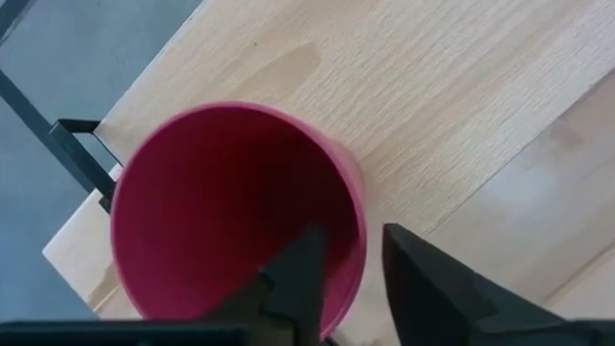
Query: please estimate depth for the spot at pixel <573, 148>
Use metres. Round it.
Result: 0.34 metres
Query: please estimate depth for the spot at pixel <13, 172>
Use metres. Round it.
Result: 1.48 metres
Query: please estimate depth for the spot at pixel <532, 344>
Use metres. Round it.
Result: 0.04 metres
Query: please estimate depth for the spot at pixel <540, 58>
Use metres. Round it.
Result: 0.21 metres
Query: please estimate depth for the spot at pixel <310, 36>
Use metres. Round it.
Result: 0.24 metres
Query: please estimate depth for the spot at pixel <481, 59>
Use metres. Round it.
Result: 0.21 metres
